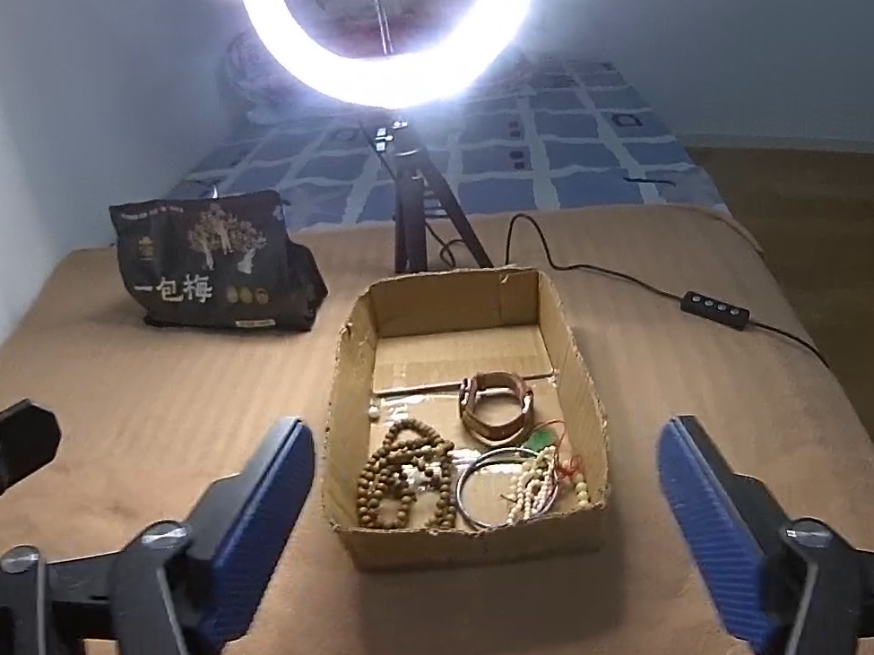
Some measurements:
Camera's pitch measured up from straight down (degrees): 53
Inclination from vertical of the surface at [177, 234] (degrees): 8
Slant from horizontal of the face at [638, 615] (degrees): 0
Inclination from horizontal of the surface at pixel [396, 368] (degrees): 4
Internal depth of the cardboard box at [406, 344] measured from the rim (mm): 55
